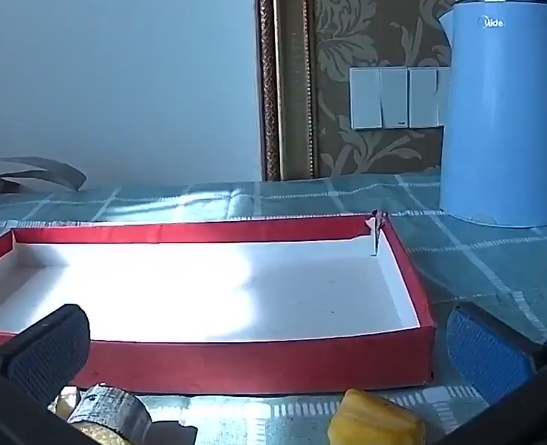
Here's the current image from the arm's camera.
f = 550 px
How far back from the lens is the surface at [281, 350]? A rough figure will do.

Approximately 26 centimeters

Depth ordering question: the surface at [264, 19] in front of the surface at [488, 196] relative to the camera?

No

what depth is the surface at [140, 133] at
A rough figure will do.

Approximately 83 centimeters

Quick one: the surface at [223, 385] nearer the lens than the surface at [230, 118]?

Yes

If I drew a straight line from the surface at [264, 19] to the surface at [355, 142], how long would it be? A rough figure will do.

Approximately 22 centimeters

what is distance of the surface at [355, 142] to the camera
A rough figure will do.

Approximately 80 centimeters

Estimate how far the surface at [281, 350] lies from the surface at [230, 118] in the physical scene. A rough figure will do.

Approximately 60 centimeters

